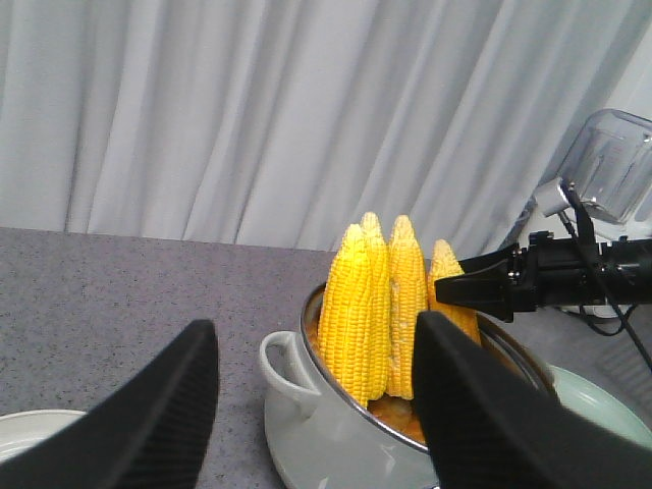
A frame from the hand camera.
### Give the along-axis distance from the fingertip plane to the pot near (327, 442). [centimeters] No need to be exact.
Counting only the direction the gripper points, the pot near (327, 442) is ahead of the jaw tips by 19 centimeters.

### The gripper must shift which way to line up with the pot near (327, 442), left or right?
The side of the gripper that the pot near (327, 442) is on is the right.

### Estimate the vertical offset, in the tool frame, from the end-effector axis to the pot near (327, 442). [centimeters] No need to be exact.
The TCP, moving up or down in the gripper frame to center on the pot near (327, 442), needs to go 22 centimeters down.

